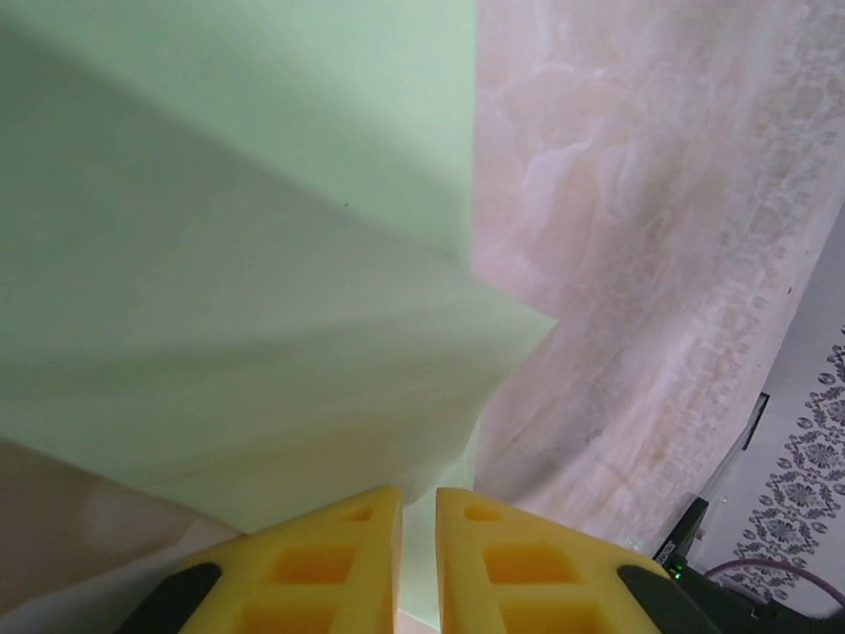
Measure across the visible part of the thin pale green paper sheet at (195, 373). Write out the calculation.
Actual size ≈ 3.8 cm
Edges: (145, 490), (281, 178)
Apparent size = √((281 - 145)² + (490 - 178)²) = 340 px
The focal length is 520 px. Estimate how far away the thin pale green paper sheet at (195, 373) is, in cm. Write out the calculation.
Distance from the camera = focal length × actual size / apparent size = 520 × 3.8 / 340 = 5.8 cm
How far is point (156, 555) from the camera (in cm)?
6.2
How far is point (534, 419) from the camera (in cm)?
12.9
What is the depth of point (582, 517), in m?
0.20
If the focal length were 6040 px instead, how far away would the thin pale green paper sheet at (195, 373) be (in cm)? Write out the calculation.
Distance from the camera = focal length × actual size / apparent size = 6040 × 3.8 / 340 = 67.5 cm
